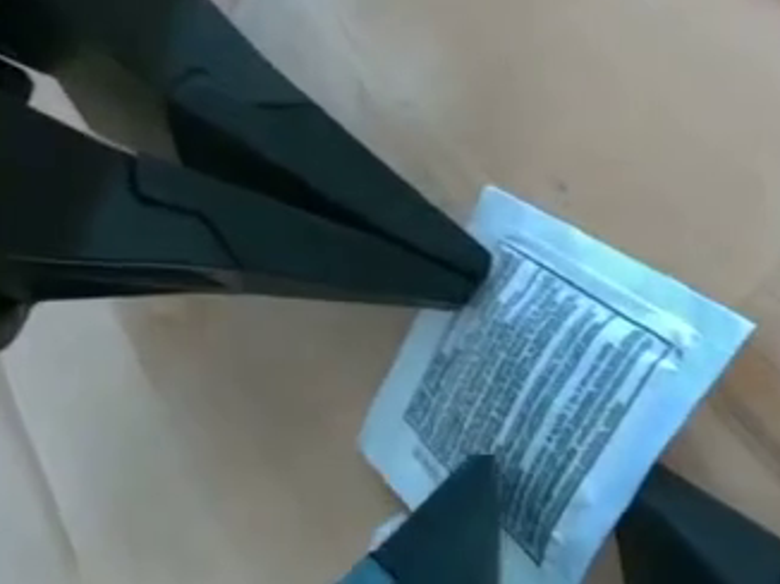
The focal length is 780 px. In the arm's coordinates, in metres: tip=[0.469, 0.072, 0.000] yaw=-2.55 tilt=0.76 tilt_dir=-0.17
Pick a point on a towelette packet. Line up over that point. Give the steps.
Towelette packet: at (541, 381)
Where the gripper would land: (577, 496)
Gap right in the picture ≈ -0.005 m
Gap up in the picture ≈ 0.016 m
Picture right, in the arm's axes = (cos(yaw), sin(yaw)) = (cos(-2.55), sin(-2.55)) = (-0.830, -0.558)
Picture up, in the arm's axes = (-sin(yaw), cos(yaw)) = (0.558, -0.830)
Move = gap right × picture right + gap up × picture up = -0.005 × (-0.830, -0.558) + 0.016 × (0.558, -0.830) = (0.013, -0.010) m
Target = tip + move = (0.469, 0.072) + (0.013, -0.010) = (0.482, 0.062) m
Length of the move = √(0.013² + (-0.010)²) = 0.016 m
Lined up to begin with (within 0.02 m)? 0.016 < 0.02, so yes
